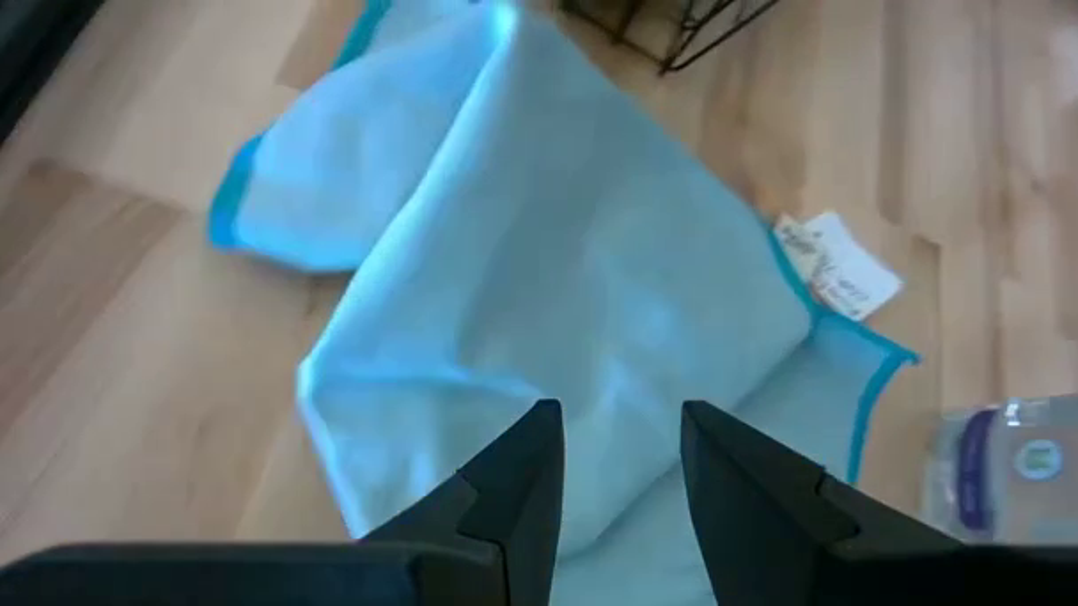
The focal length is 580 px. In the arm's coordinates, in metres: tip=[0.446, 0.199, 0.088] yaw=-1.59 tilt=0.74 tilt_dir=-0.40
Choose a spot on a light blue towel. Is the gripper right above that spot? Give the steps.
Light blue towel: pixel (573, 277)
Spot straight below the gripper: (517, 465)
Error right in the image ≈ 0.009 m
Error up in the image ≈ 0.055 m
Image right, in the arm's axes = (cos(yaw), sin(yaw)) = (cos(-1.59), sin(-1.59)) = (-0.019, -1.000)
Image up, in the arm's axes = (-sin(yaw), cos(yaw)) = (1.000, -0.019)
Move = error right * image right + error up * image up = 0.009 * (-0.019, -1.000) + 0.055 * (1.000, -0.019) = (0.055, -0.010) m
Goal = tip + move = (0.446, 0.199) + (0.055, -0.010) = (0.501, 0.189) m
Distance to move = sqrt(0.055^2 + (-0.010)^2) = 0.056 m
Lined up (within 0.02 m)? 0.056 >= 0.02, so no
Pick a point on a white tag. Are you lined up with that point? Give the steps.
White tag: pixel (857, 284)
Spot straight below the gripper: (517, 465)
Error right in the image ≈ 0.157 m
Error up in the image ≈ 0.085 m
Image right, in the arm's axes = (cos(yaw), sin(yaw)) = (cos(-1.59), sin(-1.59)) = (-0.019, -1.000)
Image up, in the arm's axes = (-sin(yaw), cos(yaw)) = (1.000, -0.019)
Move = error right * image right + error up * image up = 0.157 * (-0.019, -1.000) + 0.085 * (1.000, -0.019) = (0.082, -0.159) m
Goal = tip + move = (0.446, 0.199) + (0.082, -0.159) = (0.528, 0.040) m
Distance to move = sqrt(0.082^2 + (-0.159)^2) = 0.179 m
Lined up (within 0.02 m)? 0.179 >= 0.02, so no
